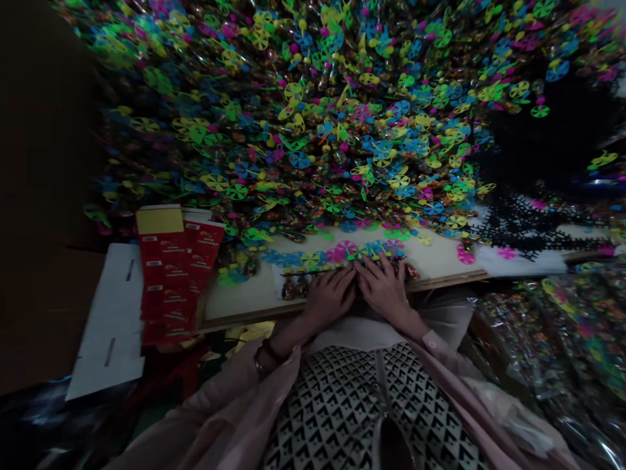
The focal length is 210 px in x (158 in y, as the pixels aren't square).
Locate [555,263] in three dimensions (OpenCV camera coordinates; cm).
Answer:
(61.9, 9.7, 43.8)

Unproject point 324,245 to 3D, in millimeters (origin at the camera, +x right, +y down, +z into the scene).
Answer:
(30, 34, 491)

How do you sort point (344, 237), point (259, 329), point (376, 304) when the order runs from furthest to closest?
point (259, 329) → point (344, 237) → point (376, 304)

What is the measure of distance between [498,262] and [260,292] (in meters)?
0.579

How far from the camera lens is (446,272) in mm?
454

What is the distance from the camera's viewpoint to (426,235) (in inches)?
18.99

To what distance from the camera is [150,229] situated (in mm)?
476

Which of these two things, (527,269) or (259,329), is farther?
(259,329)

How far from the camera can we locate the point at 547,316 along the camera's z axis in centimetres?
42.4

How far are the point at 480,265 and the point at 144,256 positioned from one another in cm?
74.9

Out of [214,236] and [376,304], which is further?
[214,236]

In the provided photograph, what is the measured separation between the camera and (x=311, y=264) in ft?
1.520

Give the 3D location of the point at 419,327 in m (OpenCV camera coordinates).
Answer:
(0.185, 0.213, 0.336)

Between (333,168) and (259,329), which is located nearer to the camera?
(333,168)

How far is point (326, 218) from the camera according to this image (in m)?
0.477

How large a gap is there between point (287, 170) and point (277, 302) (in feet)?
1.252

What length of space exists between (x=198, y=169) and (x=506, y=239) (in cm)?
75.3

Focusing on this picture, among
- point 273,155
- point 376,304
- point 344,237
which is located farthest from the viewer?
point 344,237

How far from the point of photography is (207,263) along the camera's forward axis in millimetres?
465

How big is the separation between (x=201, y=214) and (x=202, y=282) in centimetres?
18.5

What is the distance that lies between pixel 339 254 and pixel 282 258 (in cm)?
12.4

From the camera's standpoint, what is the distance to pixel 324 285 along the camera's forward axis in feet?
1.243

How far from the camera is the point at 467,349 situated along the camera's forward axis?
3.031 feet
